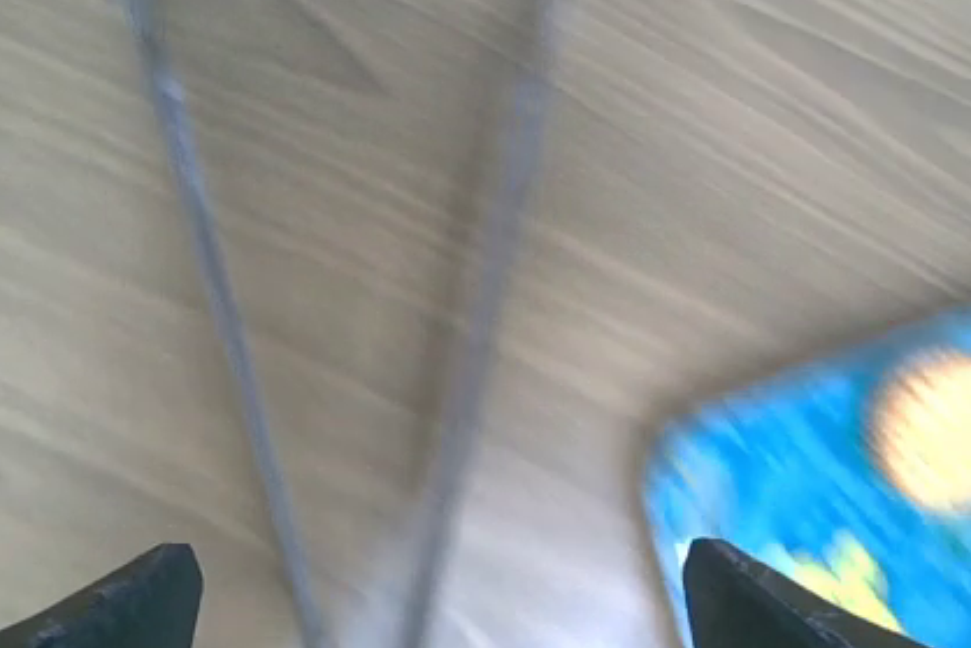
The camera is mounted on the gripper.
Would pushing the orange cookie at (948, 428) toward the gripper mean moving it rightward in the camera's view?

No.

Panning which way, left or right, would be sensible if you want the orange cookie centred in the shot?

Right.

